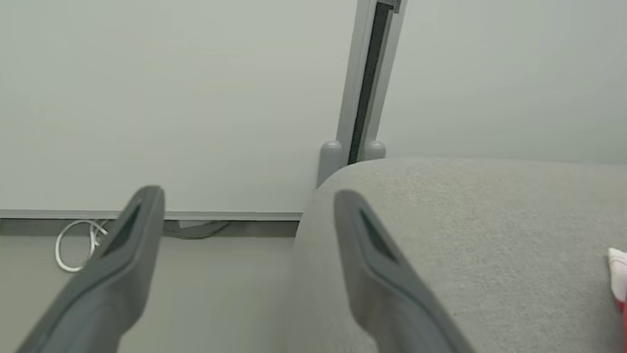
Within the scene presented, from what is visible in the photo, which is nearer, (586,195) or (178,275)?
(586,195)

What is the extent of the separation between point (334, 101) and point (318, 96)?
0.099ft

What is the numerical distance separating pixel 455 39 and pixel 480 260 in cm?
48.4

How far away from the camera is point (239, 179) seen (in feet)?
2.660

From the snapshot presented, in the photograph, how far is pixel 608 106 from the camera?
85.1 centimetres

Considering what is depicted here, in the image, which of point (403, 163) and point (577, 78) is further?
point (577, 78)

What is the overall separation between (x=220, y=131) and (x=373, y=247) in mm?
695

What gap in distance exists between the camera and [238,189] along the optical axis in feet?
2.702

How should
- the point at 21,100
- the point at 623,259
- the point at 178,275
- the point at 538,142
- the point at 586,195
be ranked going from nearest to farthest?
the point at 623,259 < the point at 586,195 < the point at 21,100 < the point at 178,275 < the point at 538,142

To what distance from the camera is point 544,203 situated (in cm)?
44.0

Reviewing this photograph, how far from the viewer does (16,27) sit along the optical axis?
23.71 inches

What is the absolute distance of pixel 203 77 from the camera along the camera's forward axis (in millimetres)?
697

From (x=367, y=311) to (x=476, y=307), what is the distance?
10.36 inches

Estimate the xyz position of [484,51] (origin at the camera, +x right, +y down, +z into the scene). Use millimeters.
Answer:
(280, -208, 755)

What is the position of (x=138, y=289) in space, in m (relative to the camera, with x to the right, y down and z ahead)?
(-0.035, 0.022, 0.081)

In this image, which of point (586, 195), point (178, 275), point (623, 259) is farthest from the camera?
point (178, 275)

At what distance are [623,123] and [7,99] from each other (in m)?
1.113

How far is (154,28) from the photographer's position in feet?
2.108

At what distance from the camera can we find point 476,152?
862 millimetres

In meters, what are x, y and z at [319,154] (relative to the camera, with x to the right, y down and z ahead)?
(0.008, -0.042, 0.813)

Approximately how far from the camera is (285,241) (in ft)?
2.995

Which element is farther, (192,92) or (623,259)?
(192,92)

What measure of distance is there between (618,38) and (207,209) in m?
0.779
